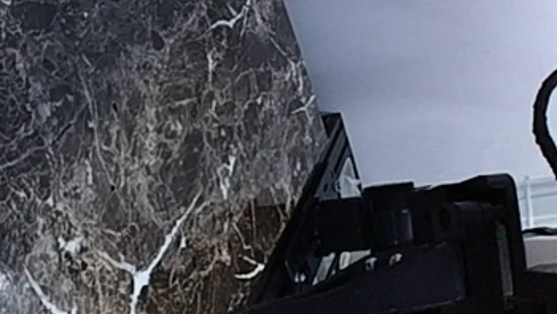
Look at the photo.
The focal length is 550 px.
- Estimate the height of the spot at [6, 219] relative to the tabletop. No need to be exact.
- 0 mm
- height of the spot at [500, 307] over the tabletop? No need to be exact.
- 228 mm
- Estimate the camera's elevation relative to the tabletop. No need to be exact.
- 235 mm
